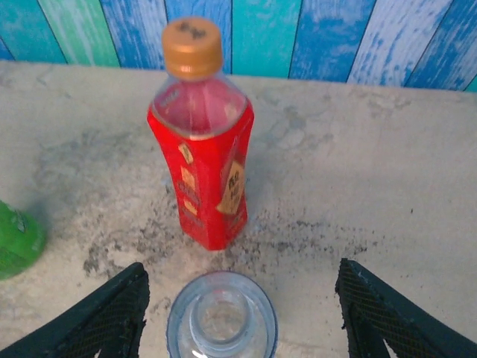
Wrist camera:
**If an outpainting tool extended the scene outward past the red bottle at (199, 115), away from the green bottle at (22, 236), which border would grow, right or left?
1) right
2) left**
1

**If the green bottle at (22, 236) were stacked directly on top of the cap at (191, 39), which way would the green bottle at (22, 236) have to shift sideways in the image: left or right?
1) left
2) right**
2

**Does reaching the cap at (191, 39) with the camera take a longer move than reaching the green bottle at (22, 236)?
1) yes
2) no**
2

